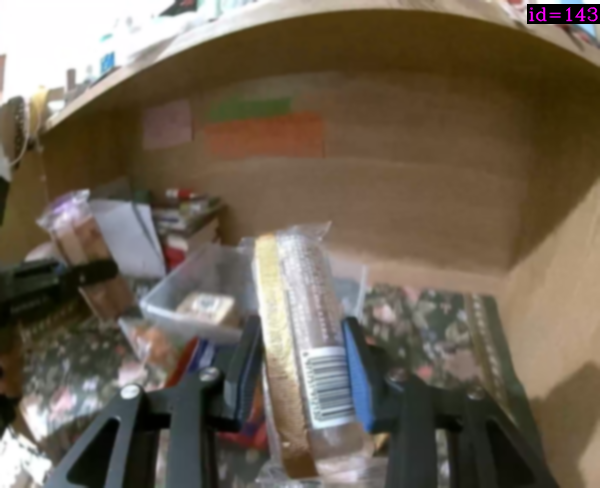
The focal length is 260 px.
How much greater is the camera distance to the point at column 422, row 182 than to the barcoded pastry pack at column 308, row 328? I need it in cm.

22.7 centimetres

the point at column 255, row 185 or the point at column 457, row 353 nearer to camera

the point at column 457, row 353

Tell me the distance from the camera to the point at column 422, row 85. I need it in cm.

27.0 centimetres

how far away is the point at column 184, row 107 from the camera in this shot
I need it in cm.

39.7 centimetres

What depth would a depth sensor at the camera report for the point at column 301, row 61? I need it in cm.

25.3 centimetres

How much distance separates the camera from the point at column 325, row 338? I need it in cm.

10.2 centimetres

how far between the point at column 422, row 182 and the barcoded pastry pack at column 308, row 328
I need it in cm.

30.5 centimetres

